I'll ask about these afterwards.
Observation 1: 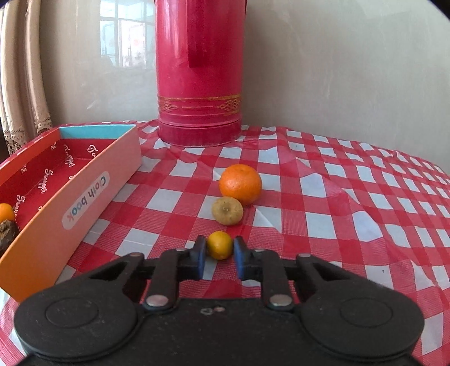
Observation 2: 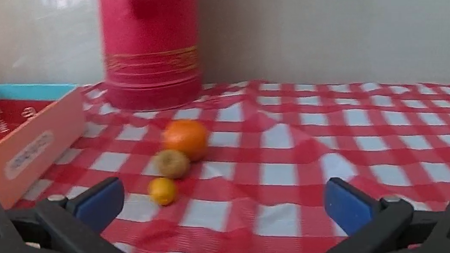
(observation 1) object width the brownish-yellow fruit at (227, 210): 2.7 cm
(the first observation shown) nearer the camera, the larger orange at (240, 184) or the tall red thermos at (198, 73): the larger orange
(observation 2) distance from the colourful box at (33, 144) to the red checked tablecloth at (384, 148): 33.5 cm
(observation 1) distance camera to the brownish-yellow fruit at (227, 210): 17.1 cm
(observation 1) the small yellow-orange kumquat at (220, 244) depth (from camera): 14.6 cm
